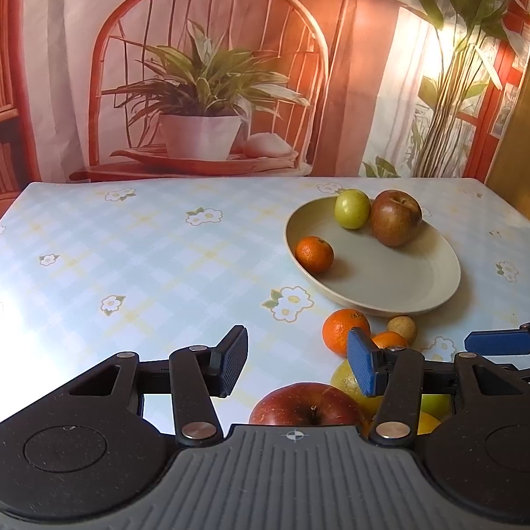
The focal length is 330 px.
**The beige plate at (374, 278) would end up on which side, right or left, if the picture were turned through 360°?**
Right.

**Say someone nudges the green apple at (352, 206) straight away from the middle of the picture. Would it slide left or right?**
Right.

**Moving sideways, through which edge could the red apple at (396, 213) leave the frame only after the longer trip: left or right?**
Left.

